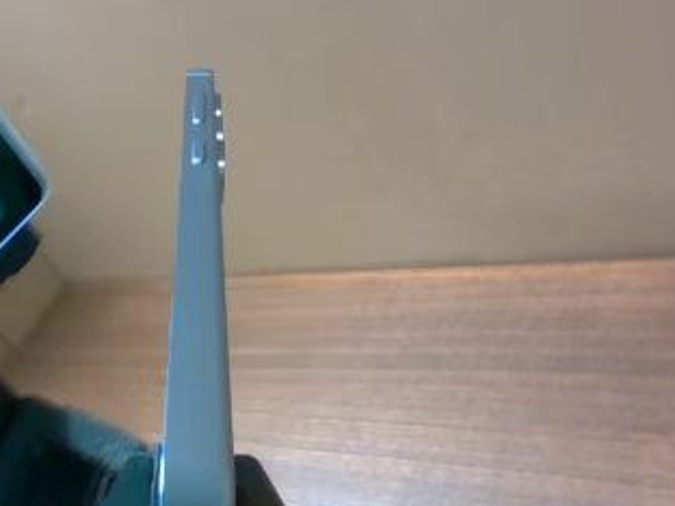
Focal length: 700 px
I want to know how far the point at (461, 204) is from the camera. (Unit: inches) 21.6 in or so.
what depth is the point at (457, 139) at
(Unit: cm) Estimated at 50.4 cm.
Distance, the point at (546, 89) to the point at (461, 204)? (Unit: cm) Approximately 11.9 cm.
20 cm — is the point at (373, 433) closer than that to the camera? no
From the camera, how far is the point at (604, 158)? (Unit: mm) Depth: 477 mm.
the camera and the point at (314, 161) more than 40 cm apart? yes
